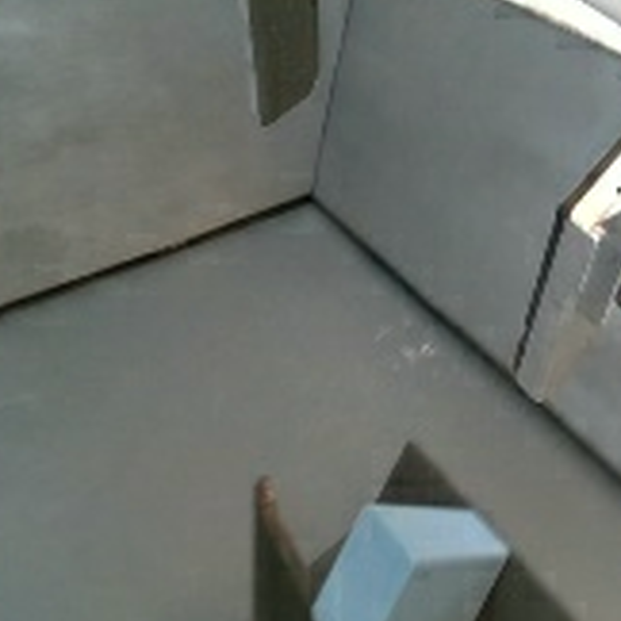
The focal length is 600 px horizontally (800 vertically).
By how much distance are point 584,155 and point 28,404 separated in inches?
15.72

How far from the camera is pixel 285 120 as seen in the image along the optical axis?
1.822ft

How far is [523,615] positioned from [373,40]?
42.7 centimetres

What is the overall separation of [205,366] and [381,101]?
25.7 cm

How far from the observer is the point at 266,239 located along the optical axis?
1.715ft

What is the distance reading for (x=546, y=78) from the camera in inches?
18.32

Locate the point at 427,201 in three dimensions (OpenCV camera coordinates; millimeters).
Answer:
(97, -67, 492)

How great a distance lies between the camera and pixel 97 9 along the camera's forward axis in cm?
47.9

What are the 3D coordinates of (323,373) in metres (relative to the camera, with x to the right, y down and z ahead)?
(0.010, 0.033, 0.416)

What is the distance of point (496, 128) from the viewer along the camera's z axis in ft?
1.563

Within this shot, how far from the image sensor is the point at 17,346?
41.1 cm

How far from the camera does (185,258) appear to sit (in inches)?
19.43

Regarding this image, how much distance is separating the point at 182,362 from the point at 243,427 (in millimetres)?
63

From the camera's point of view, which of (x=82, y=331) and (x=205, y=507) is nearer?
(x=205, y=507)

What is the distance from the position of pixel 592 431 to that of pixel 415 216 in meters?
0.192

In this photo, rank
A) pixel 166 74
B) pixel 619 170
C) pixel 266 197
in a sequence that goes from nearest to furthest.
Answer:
1. pixel 619 170
2. pixel 166 74
3. pixel 266 197

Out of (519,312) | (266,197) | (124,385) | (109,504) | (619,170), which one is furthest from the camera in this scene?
(266,197)

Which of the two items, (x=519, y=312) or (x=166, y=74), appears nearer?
(x=519, y=312)

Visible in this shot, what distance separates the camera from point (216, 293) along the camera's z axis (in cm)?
46.8

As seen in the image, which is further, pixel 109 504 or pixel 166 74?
pixel 166 74

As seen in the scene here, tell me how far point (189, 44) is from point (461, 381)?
30.7 cm

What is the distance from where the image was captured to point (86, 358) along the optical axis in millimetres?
410

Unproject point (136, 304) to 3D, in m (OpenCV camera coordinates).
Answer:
(-0.126, -0.003, 0.450)
